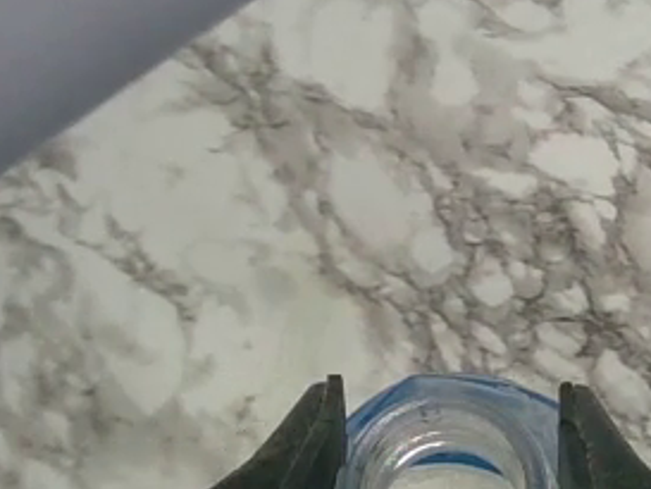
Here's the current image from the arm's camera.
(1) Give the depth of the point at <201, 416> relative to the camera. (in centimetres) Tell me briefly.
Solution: Approximately 52.1 centimeters.
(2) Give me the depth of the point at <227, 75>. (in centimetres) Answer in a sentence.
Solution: That's 65.2 centimeters.
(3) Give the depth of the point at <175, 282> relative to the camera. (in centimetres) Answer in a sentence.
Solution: I'd say 57.3 centimeters.
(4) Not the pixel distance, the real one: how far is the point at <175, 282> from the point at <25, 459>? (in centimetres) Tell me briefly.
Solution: About 12.5 centimeters.
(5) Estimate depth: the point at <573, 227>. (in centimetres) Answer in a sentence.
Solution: That's 52.3 centimeters.
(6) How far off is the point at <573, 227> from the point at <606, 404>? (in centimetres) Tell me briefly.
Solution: About 11.0 centimeters.
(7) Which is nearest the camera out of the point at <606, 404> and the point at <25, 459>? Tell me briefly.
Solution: The point at <606, 404>.
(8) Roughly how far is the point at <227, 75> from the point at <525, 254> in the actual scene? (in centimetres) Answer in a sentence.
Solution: It's about 24.9 centimeters.
